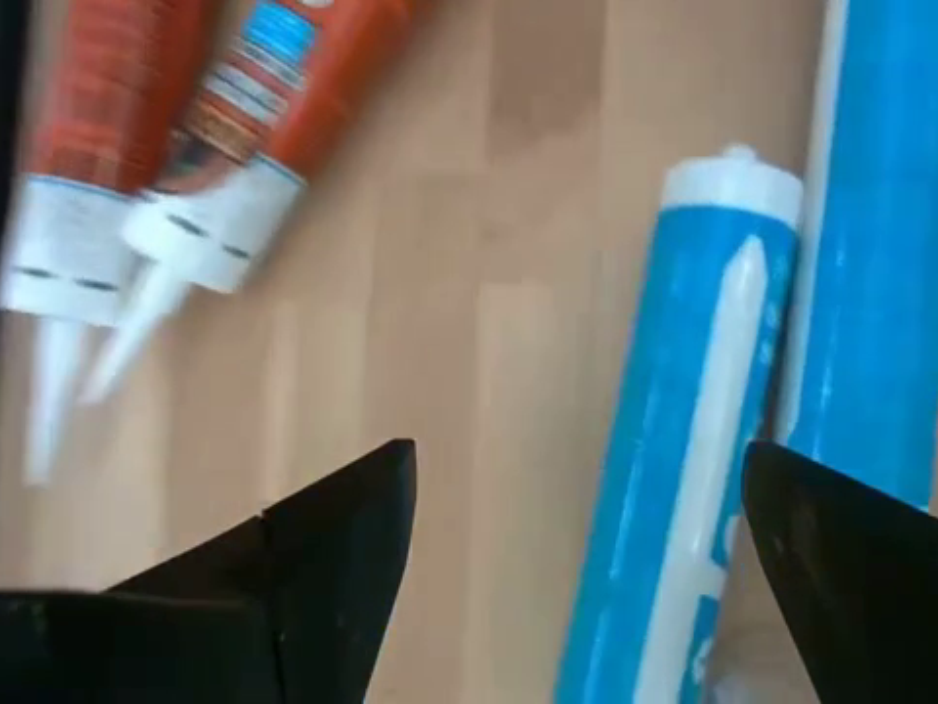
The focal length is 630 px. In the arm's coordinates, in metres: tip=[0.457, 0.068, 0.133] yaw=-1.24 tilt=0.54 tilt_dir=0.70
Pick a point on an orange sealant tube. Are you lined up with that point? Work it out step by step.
Orange sealant tube: at (311, 49)
Spot straight below the gripper: (631, 460)
Error right in the image ≈ -0.111 m
Error up in the image ≈ 0.152 m
Image right, in the arm's axes = (cos(yaw), sin(yaw)) = (cos(-1.24), sin(-1.24)) = (0.325, -0.946)
Image up, in the arm's axes = (-sin(yaw), cos(yaw)) = (0.946, 0.325)
Move = error right · image right + error up · image up = -0.111 · (0.325, -0.946) + 0.152 · (0.946, 0.325) = (0.108, 0.154) m
Target = tip + move = (0.457, 0.068) + (0.108, 0.154) = (0.565, 0.222) m
Distance to move = √(0.108² + 0.154²) = 0.188 m
Lined up (within 0.02 m)? 0.188 ≥ 0.02, so no
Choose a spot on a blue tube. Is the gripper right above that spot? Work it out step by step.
Blue tube: at (901, 51)
Spot straight below the gripper: (631, 460)
Error right in the image ≈ 0.088 m
Error up in the image ≈ 0.125 m
Image right, in the arm's axes = (cos(yaw), sin(yaw)) = (cos(-1.24), sin(-1.24)) = (0.325, -0.946)
Image up, in the arm's axes = (-sin(yaw), cos(yaw)) = (0.946, 0.325)
Move = error right · image right + error up · image up = 0.088 · (0.325, -0.946) + 0.125 · (0.946, 0.325) = (0.147, -0.043) m
Target = tip + move = (0.457, 0.068) + (0.147, -0.043) = (0.604, 0.025) m
Distance to move = √(0.147² + (-0.043)²) = 0.153 m
Lined up (within 0.02 m)? 0.153 ≥ 0.02, so no
